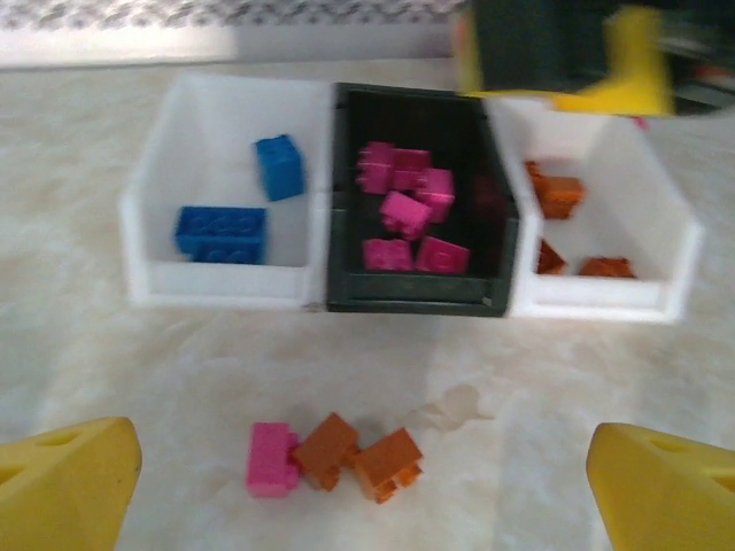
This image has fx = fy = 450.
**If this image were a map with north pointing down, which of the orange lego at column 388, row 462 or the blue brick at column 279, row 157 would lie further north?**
The orange lego

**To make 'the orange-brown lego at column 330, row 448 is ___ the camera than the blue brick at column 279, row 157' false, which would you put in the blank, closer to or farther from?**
Farther from

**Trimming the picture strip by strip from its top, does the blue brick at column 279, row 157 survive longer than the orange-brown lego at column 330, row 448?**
No

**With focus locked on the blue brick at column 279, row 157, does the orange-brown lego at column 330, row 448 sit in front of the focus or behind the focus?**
In front of the focus

